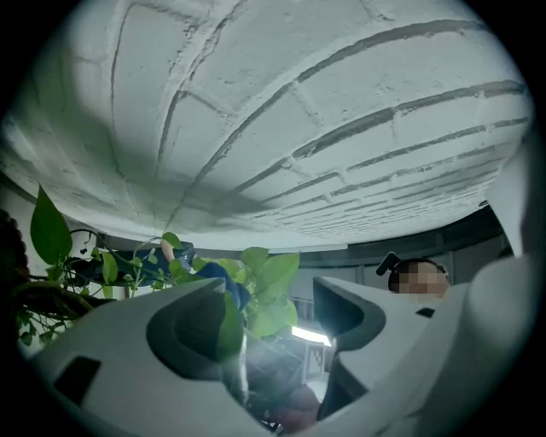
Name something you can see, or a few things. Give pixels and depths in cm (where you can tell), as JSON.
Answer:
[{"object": "person", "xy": [417, 277]}, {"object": "green leaf", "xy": [274, 287], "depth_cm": 36.9}]

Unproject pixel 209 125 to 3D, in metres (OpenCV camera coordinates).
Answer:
(-0.060, -0.089, 0.101)

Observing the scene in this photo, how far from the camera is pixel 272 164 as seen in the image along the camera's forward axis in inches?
6.37

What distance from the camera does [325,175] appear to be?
0.183 meters

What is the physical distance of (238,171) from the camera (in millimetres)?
175

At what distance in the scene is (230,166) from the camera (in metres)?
0.164

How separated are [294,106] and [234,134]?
0.064 metres

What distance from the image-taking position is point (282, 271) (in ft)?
1.269

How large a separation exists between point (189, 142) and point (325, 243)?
161.3cm

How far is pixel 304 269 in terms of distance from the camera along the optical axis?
7.487 ft

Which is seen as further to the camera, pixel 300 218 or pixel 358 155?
pixel 300 218

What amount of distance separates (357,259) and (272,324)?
214.4 cm

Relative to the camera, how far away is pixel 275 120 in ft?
0.333

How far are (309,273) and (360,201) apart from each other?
2229mm

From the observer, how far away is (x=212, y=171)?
17.2 cm

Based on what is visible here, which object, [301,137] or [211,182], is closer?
[301,137]

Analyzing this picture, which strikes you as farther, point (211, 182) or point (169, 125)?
point (211, 182)

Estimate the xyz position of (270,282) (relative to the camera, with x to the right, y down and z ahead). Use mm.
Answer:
(-5, 210, 390)
